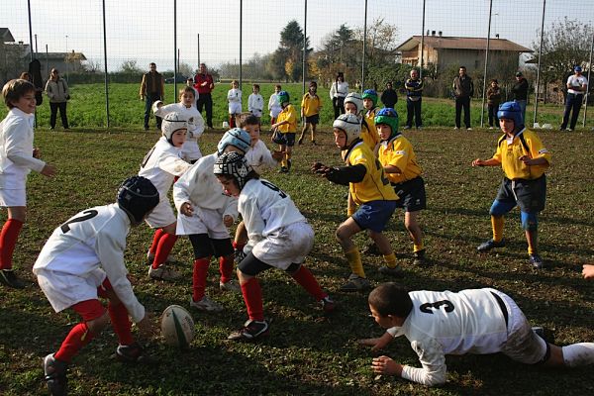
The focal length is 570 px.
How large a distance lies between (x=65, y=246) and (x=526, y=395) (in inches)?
137

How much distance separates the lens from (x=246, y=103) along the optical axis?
1298 inches

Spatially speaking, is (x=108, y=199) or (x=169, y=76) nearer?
(x=108, y=199)

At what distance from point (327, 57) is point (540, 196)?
121 ft

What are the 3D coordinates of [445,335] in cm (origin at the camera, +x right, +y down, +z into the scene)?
(107, 99, 414)

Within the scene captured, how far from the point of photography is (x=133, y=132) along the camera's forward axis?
1978 centimetres

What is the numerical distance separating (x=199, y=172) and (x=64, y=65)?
4310cm

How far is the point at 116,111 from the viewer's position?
27531mm

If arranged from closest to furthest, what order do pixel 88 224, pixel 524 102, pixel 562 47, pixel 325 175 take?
1. pixel 88 224
2. pixel 325 175
3. pixel 524 102
4. pixel 562 47

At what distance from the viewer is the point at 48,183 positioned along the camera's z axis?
11148mm

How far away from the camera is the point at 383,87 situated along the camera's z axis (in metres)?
32.5

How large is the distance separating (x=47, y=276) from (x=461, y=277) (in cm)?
439

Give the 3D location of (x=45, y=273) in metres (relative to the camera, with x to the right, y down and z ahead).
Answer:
(-1.77, 0.53, 4.00)

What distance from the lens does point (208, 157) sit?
215 inches

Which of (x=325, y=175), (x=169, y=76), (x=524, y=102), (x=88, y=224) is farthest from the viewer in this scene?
(x=169, y=76)

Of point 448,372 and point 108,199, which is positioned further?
point 108,199

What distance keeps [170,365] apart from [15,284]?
248cm

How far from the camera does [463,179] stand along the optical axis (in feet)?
39.0

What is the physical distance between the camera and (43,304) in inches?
222

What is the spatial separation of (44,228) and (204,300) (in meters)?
3.78

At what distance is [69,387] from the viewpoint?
4254 mm

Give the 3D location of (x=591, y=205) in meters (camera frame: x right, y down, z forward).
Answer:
(5.05, 0.13, 9.78)
